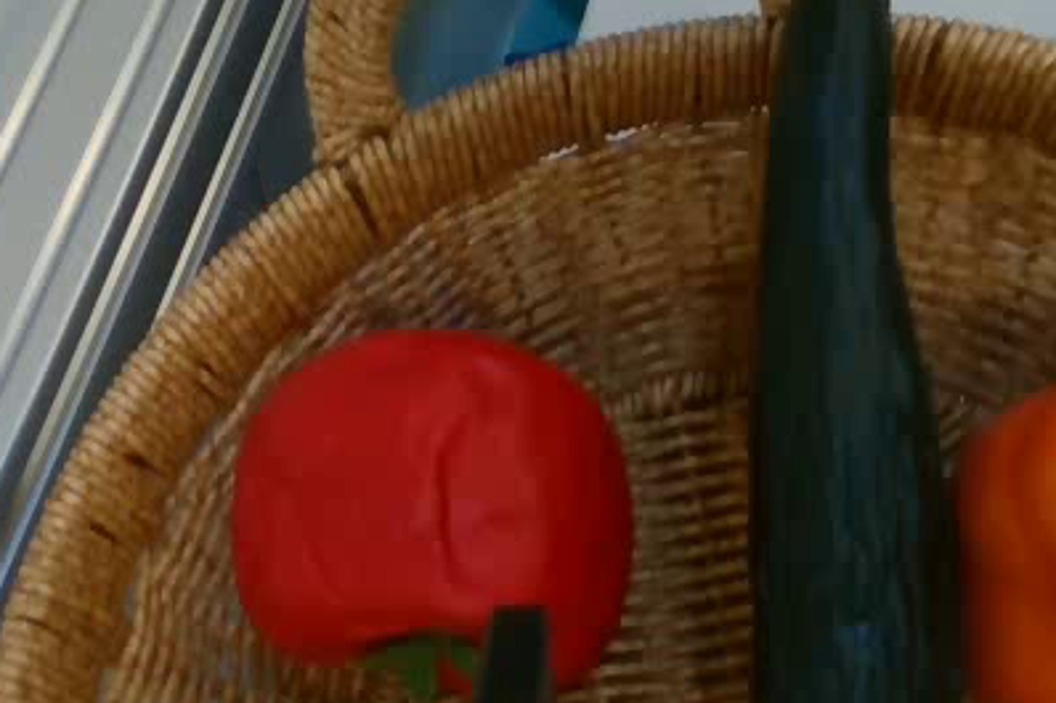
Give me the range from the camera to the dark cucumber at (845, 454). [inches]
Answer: approx. 10.4 in
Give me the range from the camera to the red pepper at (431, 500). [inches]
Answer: approx. 11.1 in
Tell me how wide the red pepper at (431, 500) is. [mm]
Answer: approx. 74 mm
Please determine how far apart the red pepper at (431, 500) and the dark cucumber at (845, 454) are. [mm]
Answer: approx. 73 mm
